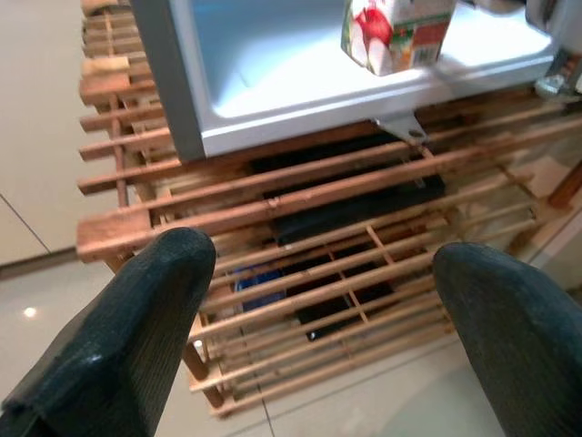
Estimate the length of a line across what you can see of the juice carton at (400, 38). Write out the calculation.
True span ≈ 9.5 cm
Endpoints: (341, 38), (444, 38)
Apparent span = 444 - 341 = 103 px
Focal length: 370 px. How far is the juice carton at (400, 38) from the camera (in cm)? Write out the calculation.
Depth = focal length * true span / apparent span = 370 * 9.5 / 103 = 34.1 cm
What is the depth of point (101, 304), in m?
0.06
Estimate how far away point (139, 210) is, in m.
0.28
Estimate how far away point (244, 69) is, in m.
0.34
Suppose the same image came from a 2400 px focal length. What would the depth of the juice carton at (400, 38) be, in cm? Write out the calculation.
Depth = focal length * true span / apparent span = 2400 * 9.5 / 103 = 221.4 cm
